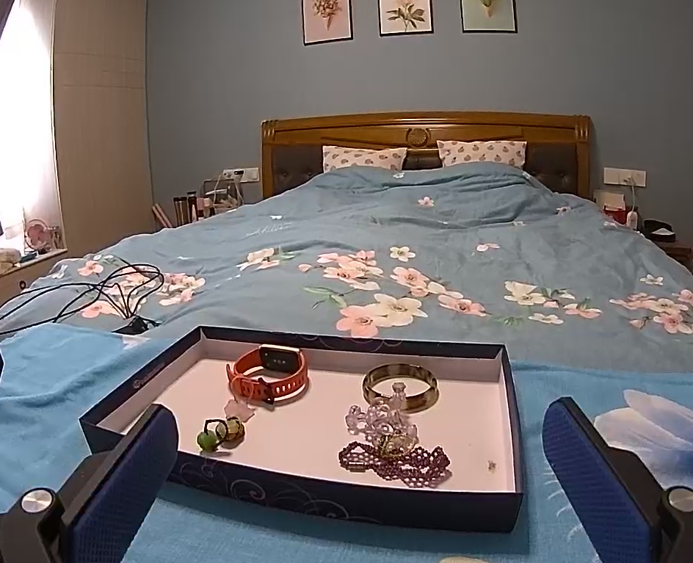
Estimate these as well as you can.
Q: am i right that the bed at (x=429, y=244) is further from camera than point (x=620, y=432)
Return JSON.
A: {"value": true}
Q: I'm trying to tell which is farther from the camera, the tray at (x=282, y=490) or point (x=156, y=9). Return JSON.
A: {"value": "point (x=156, y=9)"}
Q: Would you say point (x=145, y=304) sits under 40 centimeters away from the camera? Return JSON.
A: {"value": false}
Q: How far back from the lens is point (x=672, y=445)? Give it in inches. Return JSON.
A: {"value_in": 9.8}
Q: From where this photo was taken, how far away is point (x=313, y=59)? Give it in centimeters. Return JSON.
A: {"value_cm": 234.6}
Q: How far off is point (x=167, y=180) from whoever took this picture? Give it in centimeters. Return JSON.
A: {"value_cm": 287.2}
